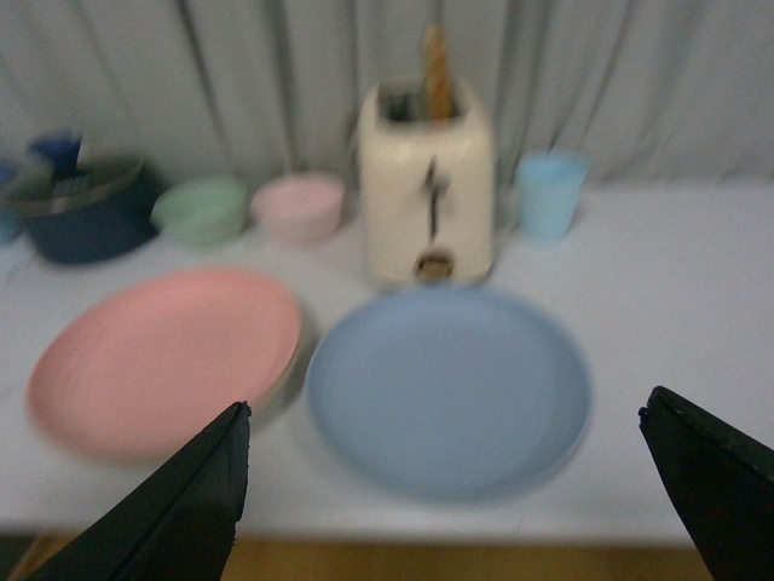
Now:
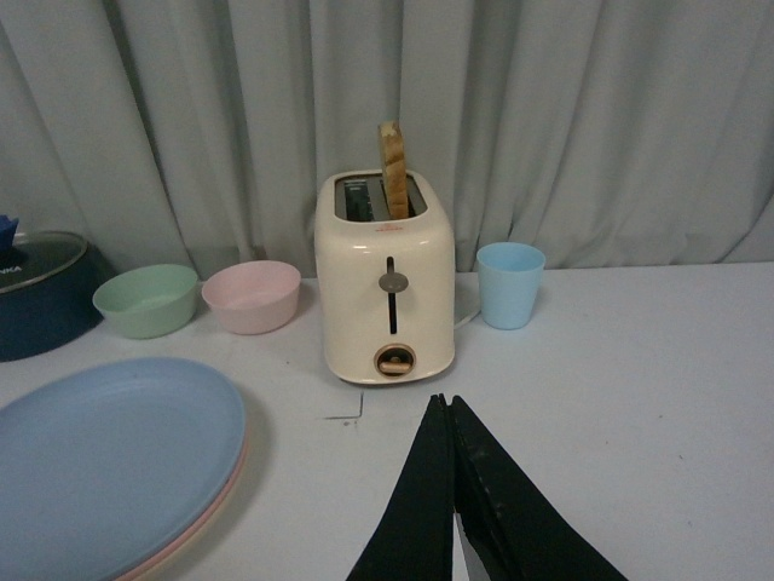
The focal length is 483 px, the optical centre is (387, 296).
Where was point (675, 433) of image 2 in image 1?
[706, 335]
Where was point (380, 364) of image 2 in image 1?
[421, 267]
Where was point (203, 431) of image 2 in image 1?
[260, 325]
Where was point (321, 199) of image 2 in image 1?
[364, 108]
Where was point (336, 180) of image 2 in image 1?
[380, 87]
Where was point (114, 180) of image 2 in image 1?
[164, 95]
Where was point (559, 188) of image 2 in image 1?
[607, 94]
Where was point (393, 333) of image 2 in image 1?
[434, 236]
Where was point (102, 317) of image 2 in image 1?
[161, 227]
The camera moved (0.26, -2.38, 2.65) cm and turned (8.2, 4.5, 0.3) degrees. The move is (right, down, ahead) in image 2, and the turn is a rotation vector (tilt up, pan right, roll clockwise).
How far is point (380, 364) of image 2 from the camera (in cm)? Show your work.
Same point in image 1: (421, 267)
Lens distortion: small
Corrected for the turn = (421, 267) rotated by (-8.2, -4.5, -0.3) degrees = (383, 336)
Parallax in y = 336 − 364 = -28 px
Pixels from centre = 336 − 296 = 40 px
Depth = (focal length × move down − pixels from centre × move ahead) ÷ parallax = (483 × (-2.38) − 40 × 2.65) ÷ (-28) = (-1149.54 − 106) ÷ (-28) = -1255.54 ÷ (-28) = 44.8 cm
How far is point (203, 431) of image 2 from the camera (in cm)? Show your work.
Same point in image 1: (260, 325)
Lens distortion: small
Corrected for the turn = (260, 325) rotated by (-8.2, -4.5, -0.3) degrees = (216, 398)
Parallax in y = 398 − 431 = -33 px
Pixels from centre = 398 − 296 = 102 px
Depth = (focal length × move down − pixels from centre × move ahead) ÷ parallax = (483 × (-2.38) − 102 × 2.65) ÷ (-33) = (-1149.54 − 270.3) ÷ (-33) = -1419.84 ÷ (-33) = 43.0 cm
